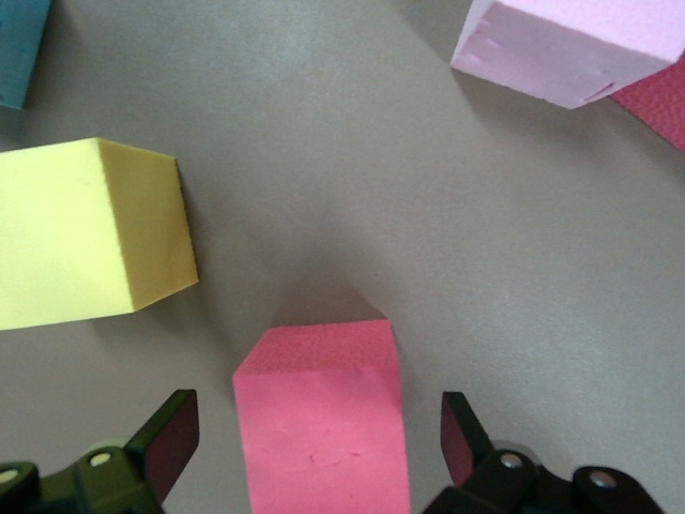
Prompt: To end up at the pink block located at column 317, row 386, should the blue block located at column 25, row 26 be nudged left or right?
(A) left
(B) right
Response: (B)

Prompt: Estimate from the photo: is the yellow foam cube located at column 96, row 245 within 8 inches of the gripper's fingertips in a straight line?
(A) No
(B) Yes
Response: (B)

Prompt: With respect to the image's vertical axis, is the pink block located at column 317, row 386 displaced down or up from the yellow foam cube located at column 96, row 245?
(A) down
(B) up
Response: (A)

